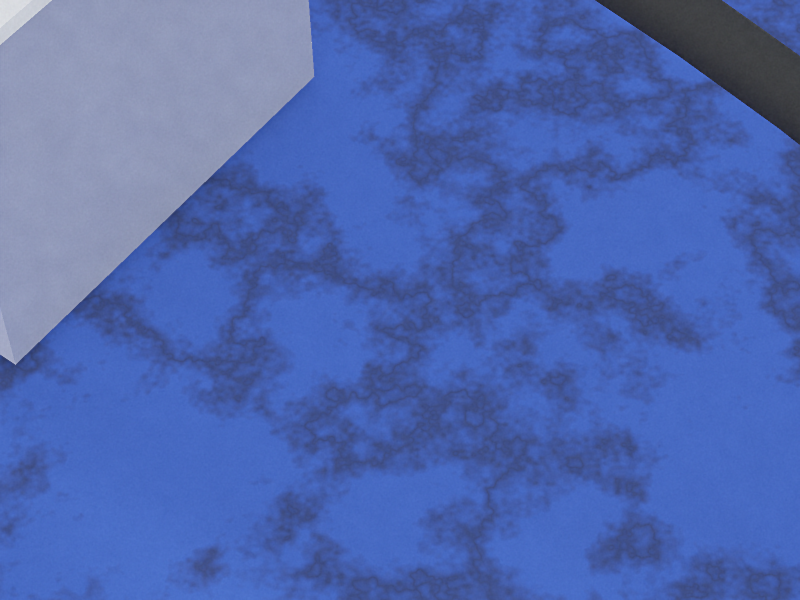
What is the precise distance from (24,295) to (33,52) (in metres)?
0.07

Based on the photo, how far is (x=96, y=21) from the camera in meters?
0.53

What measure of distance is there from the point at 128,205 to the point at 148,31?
5.3cm

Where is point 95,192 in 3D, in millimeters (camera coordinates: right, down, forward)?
(-76, -27, 564)

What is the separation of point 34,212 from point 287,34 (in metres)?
0.10

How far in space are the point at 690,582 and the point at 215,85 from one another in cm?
17.7

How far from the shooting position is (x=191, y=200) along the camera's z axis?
1.989 ft

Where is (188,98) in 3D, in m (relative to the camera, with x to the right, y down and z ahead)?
(-0.054, -0.051, 0.579)

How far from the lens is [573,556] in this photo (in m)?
0.54

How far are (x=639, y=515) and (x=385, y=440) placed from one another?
6.5 centimetres

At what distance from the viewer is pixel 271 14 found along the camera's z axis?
1.946 feet

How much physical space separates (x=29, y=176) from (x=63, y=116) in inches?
0.64

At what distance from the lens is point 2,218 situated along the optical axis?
535 mm

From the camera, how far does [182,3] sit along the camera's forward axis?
0.55m

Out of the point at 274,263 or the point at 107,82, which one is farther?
the point at 274,263

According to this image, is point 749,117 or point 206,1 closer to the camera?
point 206,1

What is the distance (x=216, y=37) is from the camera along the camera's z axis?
1.889ft

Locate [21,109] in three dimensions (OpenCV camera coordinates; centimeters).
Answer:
(-8.7, -4.4, 51.9)

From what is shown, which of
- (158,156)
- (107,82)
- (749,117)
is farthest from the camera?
(749,117)

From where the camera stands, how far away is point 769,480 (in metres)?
0.55

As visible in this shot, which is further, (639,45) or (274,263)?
(639,45)

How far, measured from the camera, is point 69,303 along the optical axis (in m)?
0.58

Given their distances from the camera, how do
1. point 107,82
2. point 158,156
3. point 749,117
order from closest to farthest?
point 107,82 → point 158,156 → point 749,117
